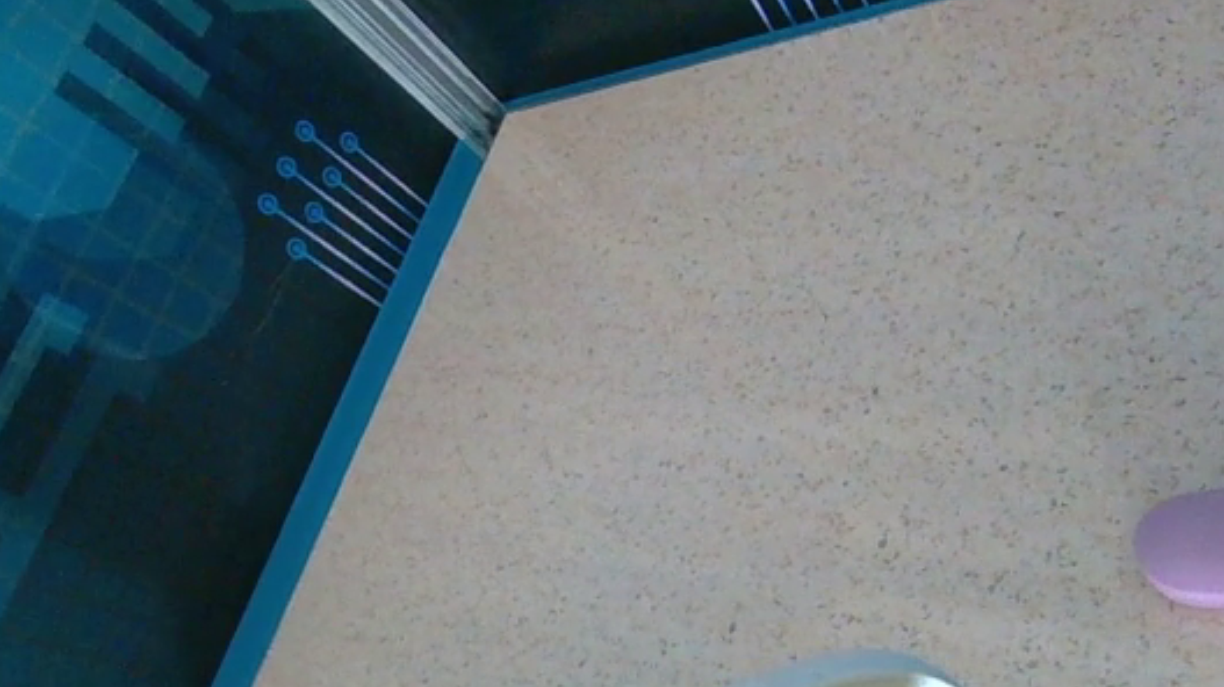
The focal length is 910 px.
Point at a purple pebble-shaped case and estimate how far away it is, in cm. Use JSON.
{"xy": [1222, 548], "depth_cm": 32.0}
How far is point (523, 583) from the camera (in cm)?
56.7
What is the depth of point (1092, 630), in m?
0.36
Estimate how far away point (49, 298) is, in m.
0.65
